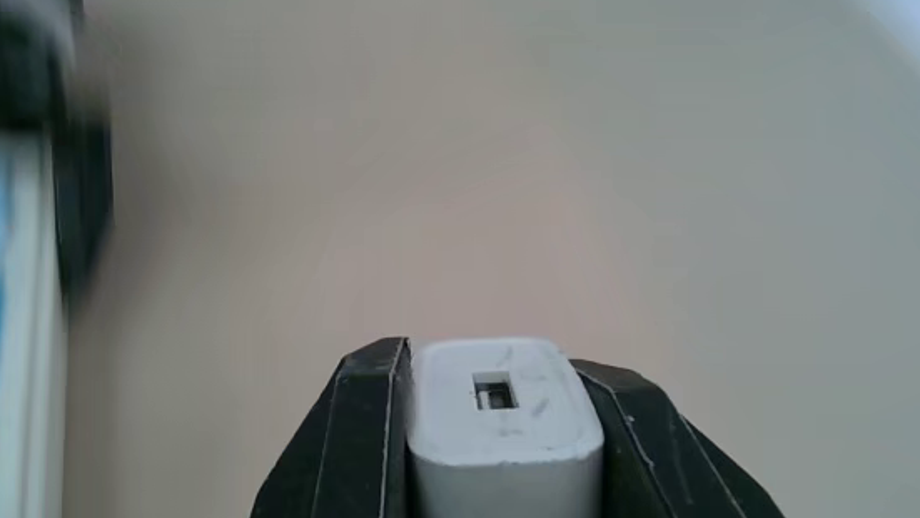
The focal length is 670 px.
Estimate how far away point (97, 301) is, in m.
0.207
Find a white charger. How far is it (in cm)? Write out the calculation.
Position in the image: (503, 431)
Endpoints: (417, 514), (597, 511)
Apparent size = √((597 − 417)² + (514 − 511)²) = 180 px
True size ≈ 2.0 cm
Depth = focal length × true size ÷ apparent size = 670 × 2.0 ÷ 180 = 7.4 cm
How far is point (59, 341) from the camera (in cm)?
19.3
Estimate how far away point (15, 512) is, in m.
0.163
